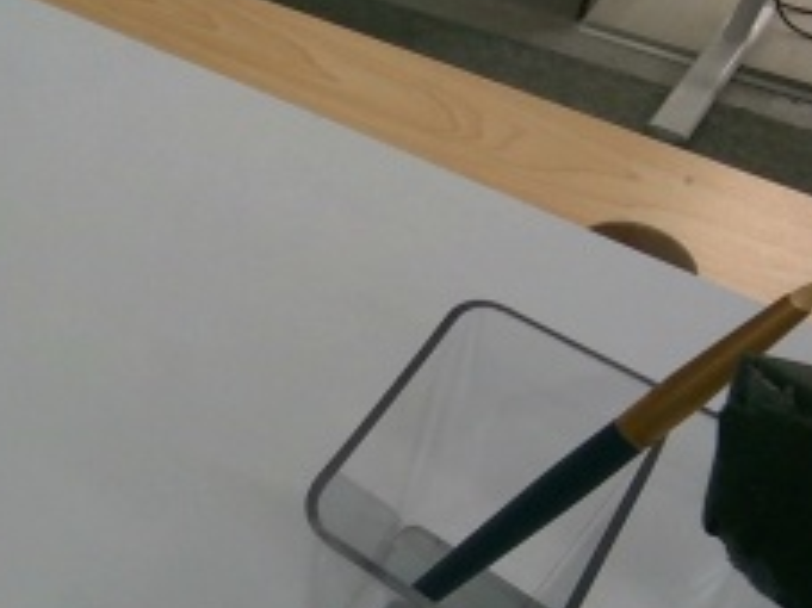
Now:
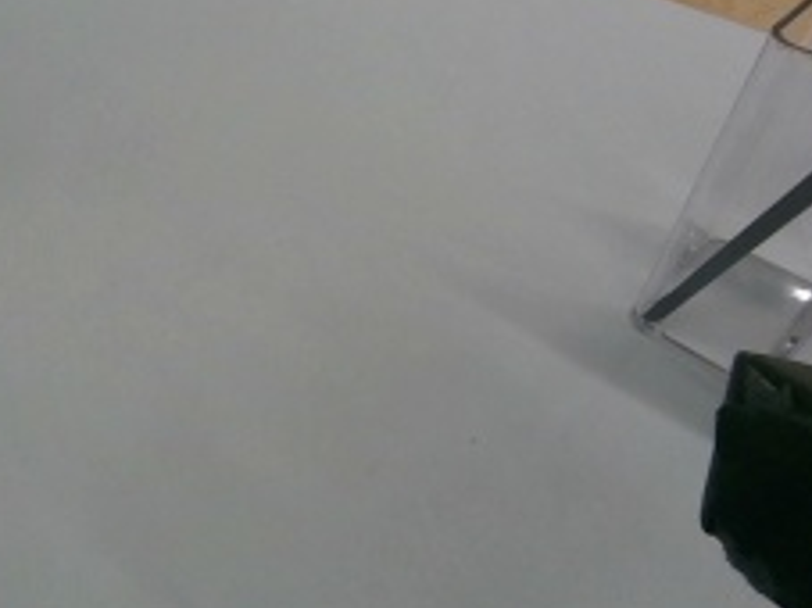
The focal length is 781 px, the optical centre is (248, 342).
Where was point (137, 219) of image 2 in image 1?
out of view
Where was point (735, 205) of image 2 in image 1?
out of view
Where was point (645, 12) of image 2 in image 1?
[371, 168]
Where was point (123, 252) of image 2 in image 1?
out of view
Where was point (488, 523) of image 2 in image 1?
out of view
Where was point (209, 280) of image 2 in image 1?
out of view
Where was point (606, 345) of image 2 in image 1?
out of view
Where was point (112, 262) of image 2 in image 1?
out of view
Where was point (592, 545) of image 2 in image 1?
out of view
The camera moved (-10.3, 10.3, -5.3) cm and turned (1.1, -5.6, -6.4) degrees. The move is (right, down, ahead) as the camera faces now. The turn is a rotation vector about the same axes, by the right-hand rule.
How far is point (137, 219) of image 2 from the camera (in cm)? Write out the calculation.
Same point in image 1: out of view, so can't triangulate
Estimated depth ~ 29.8 cm
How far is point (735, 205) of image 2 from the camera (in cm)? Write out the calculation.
Same point in image 1: out of view, so can't triangulate
Estimated depth ~ 20.9 cm
